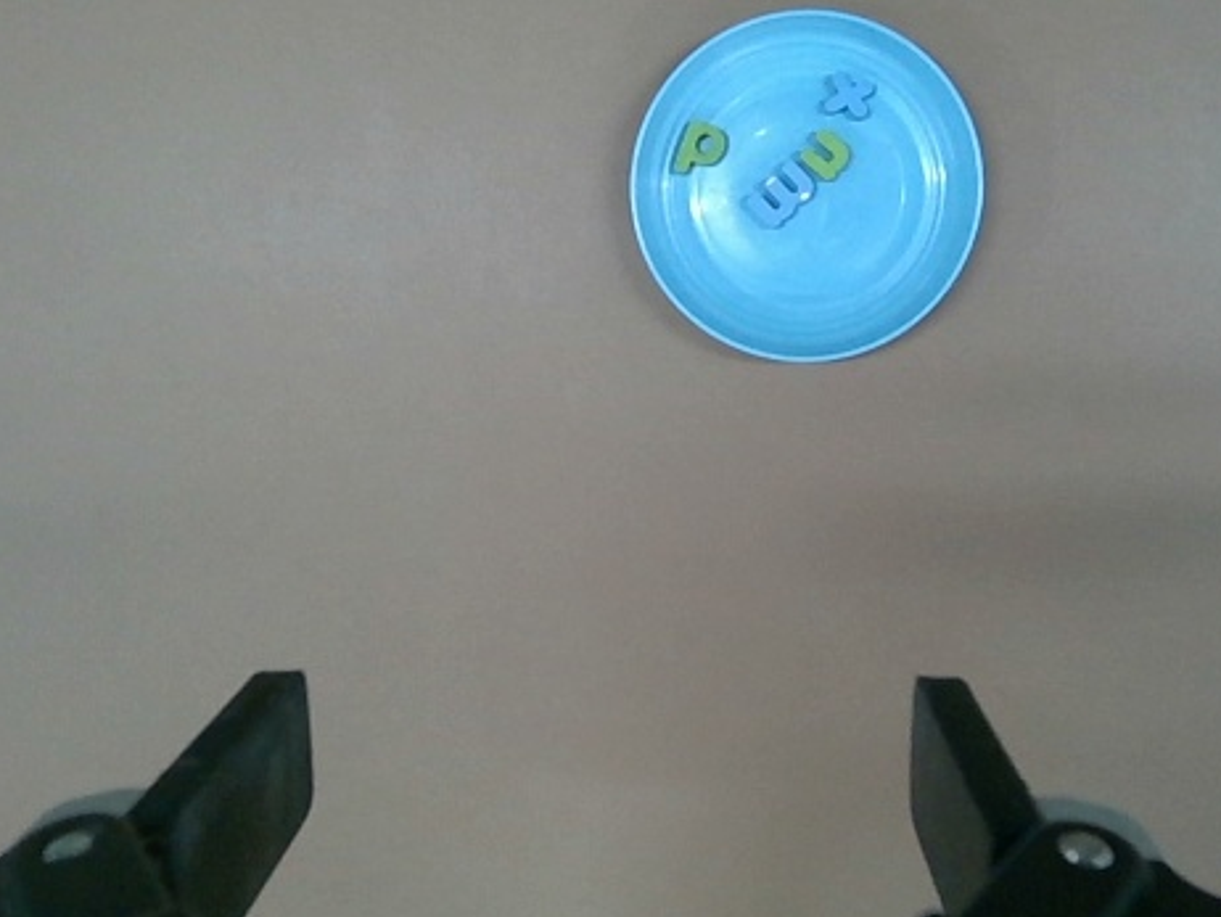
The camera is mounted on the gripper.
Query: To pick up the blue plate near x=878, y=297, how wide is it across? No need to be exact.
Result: 8 inches.
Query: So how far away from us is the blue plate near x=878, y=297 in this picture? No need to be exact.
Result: 24 inches.
